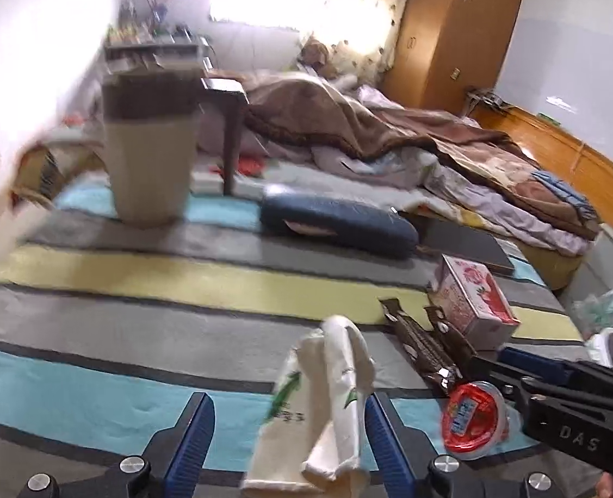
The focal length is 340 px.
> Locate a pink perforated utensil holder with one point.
Not visible.
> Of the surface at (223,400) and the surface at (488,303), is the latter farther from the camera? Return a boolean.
True
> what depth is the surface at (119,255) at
Approx. 22.1 cm.
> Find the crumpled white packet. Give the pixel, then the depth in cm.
(323,420), 12.0 cm
